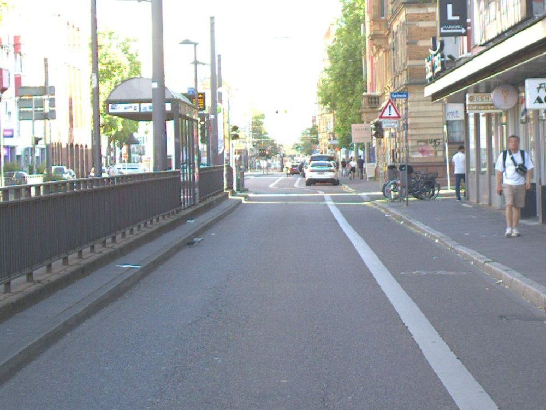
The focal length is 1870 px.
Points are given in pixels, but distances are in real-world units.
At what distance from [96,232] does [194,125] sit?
1972 centimetres

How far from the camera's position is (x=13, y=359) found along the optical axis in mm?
12623

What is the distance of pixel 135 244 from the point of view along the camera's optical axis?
1024 inches

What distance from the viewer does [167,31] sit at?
39.9 metres

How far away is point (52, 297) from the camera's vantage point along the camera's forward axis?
1755 centimetres

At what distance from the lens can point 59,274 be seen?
61.6 feet

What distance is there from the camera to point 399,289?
2084cm

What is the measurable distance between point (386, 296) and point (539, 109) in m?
20.3

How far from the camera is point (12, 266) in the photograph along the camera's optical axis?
1647cm

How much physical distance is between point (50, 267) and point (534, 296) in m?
5.14

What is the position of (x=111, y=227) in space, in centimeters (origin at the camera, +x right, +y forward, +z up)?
(-210, 2444, -28)

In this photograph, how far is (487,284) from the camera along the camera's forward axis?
71.0 feet

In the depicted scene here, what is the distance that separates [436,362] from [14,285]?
4866mm

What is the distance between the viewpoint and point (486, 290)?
68.0 ft

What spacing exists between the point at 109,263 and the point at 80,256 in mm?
1435

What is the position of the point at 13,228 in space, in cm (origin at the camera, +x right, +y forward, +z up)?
(-230, 1664, -20)

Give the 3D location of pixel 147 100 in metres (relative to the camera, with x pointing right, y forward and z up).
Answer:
(-2.85, 42.38, 2.34)
